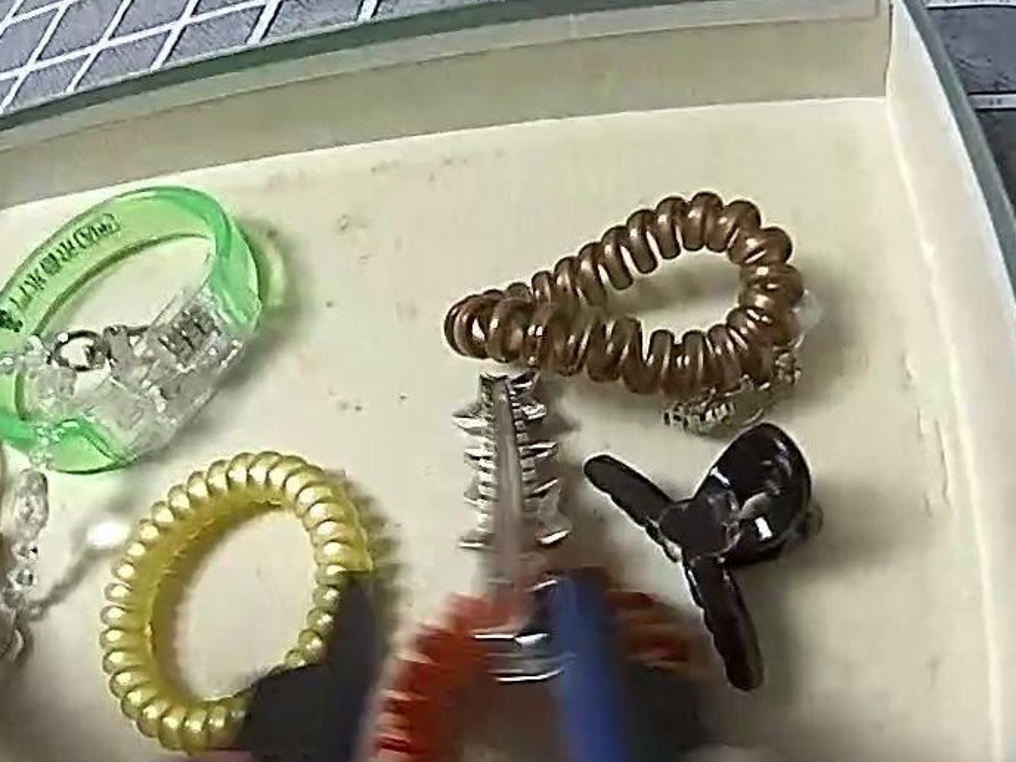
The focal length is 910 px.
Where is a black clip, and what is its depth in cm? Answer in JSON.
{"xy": [725, 532], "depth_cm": 12.6}
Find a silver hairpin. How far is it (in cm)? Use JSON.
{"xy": [511, 488], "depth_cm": 14.6}
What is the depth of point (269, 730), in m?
0.090
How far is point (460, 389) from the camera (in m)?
0.173
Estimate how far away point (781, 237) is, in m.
0.147
